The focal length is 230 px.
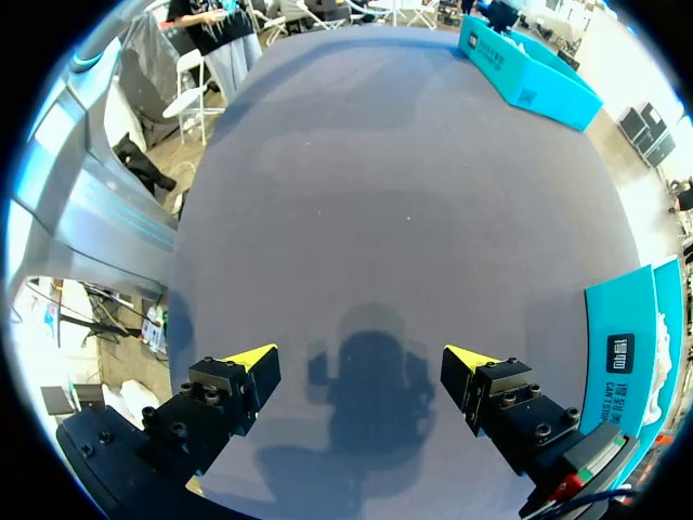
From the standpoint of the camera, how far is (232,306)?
0.249 m

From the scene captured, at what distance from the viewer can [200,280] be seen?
260mm

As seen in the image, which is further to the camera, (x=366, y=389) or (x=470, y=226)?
(x=470, y=226)

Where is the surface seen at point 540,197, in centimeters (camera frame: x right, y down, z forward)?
(28.3, -10.9, 26.6)

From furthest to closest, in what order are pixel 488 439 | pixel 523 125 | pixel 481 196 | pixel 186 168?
pixel 186 168 → pixel 523 125 → pixel 481 196 → pixel 488 439

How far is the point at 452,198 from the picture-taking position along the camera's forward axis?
0.887 ft

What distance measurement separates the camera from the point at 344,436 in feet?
0.669

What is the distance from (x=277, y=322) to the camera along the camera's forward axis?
0.242m

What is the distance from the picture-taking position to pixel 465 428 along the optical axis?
196 millimetres

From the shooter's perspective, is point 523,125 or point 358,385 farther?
point 523,125

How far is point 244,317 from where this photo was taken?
245mm

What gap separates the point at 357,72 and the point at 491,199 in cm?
40.0

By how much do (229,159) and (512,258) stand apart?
1.517ft

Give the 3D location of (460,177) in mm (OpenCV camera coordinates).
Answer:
(138, -124, 279)

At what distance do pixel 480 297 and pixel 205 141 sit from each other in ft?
7.008

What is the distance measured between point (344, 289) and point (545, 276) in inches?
10.53

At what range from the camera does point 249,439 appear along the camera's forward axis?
0.202m

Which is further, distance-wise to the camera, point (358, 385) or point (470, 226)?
point (470, 226)

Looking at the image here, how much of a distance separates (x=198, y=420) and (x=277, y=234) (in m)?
0.248

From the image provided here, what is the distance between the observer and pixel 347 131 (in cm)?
31.1

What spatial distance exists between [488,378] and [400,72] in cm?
55.8

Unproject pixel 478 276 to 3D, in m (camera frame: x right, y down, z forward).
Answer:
(0.136, 0.012, 0.243)

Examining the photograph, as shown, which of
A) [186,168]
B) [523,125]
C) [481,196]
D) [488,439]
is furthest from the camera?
[186,168]
